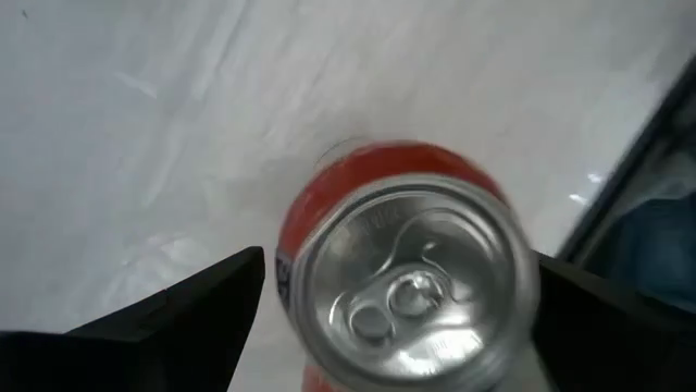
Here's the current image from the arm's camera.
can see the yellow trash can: No.
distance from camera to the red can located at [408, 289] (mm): 67
